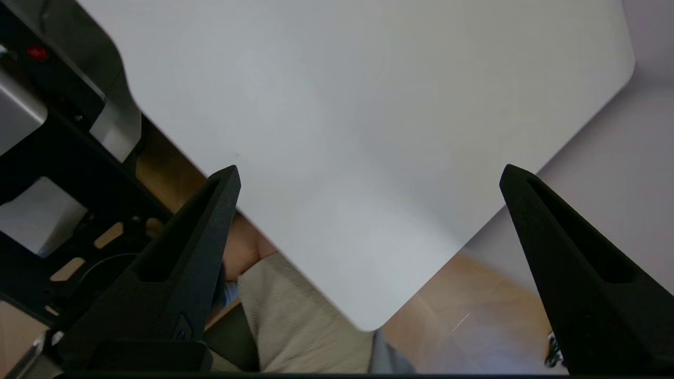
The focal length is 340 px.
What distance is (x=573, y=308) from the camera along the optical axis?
0.269ft

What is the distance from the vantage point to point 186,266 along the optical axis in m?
0.08

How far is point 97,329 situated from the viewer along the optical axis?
6.6 centimetres

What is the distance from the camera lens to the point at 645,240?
17.07 inches

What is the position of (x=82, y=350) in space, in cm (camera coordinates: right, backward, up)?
(-4.4, -6.3, -2.9)

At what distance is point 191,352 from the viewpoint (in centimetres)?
6.3

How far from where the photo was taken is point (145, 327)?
6.7cm

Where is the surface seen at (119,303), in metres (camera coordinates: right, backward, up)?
(-0.041, -0.071, -0.022)

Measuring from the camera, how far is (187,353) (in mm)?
62

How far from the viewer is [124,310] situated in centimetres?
7.0

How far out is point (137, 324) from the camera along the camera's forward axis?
0.07 m
